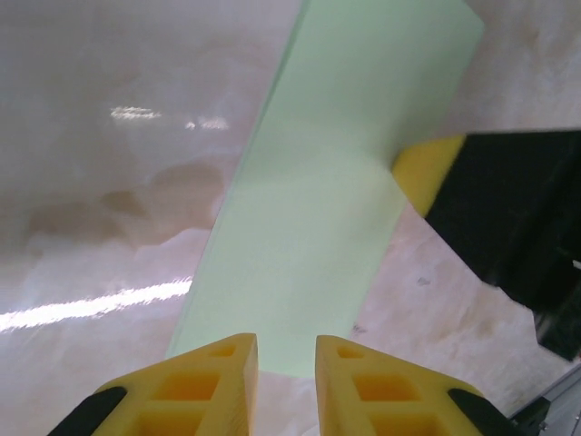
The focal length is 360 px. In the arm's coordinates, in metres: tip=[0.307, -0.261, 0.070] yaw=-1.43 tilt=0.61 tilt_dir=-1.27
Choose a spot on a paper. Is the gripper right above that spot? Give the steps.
Paper: pixel (372, 68)
Spot straight below the gripper: (206, 268)
Gap right in the picture ≈ 0.077 m
Gap up in the picture ≈ 0.073 m
Picture right, in the arm's axes = (cos(yaw), sin(yaw)) = (cos(-1.43), sin(-1.43)) = (0.140, -0.990)
Picture up, in the arm's axes = (-sin(yaw), cos(yaw)) = (0.990, 0.140)
Move = gap right * picture right + gap up * picture up = 0.077 * (0.140, -0.990) + 0.073 * (0.990, 0.140) = (0.083, -0.066) m
New position = tip + move = (0.307, -0.261) + (0.083, -0.066) = (0.390, -0.327) m
Distance to move = sqrt(0.083^2 + (-0.066)^2) = 0.106 m
Lined up (within 0.02 m)? 0.106 >= 0.02, so no
